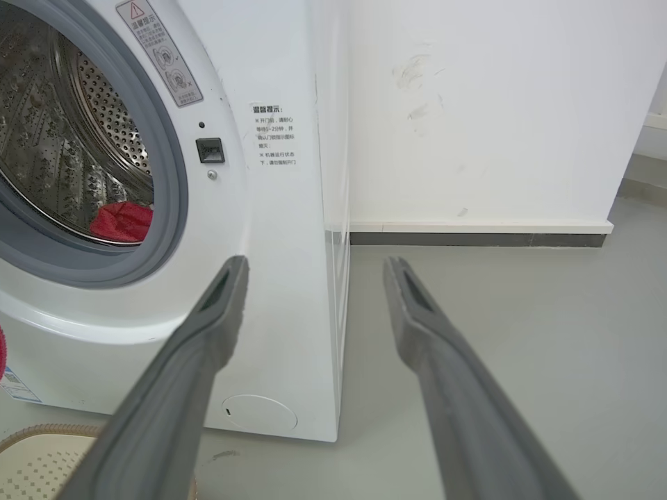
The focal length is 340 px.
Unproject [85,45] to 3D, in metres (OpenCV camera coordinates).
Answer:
(-0.194, -0.161, 0.247)

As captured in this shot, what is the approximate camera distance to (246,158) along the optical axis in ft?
0.90

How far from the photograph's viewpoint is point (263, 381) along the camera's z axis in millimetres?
452

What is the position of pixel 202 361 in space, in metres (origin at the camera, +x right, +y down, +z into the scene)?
(-0.029, 0.025, 0.074)

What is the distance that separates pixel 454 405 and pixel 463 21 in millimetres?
860

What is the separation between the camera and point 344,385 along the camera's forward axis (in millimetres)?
646

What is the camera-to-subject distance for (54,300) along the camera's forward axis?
1.409 ft

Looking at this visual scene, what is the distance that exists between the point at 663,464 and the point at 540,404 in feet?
0.57

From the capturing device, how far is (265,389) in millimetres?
463

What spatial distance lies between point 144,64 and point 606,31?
0.89 m

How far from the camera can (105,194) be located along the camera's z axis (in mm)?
662

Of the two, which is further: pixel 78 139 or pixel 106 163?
pixel 106 163

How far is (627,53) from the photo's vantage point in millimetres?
723

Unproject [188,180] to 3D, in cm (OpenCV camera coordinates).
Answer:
(-13.7, -6.6, 31.2)

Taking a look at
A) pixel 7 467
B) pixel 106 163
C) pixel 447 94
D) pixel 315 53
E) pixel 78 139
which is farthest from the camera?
pixel 447 94

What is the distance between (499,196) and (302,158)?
787mm

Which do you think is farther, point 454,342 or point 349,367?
point 349,367

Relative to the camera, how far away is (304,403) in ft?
1.56

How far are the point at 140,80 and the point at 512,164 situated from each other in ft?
2.79

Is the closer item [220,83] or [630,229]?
[220,83]

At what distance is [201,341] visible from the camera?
77 millimetres

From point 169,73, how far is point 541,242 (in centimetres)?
100.3

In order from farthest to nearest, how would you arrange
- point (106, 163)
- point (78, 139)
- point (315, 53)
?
point (106, 163), point (78, 139), point (315, 53)
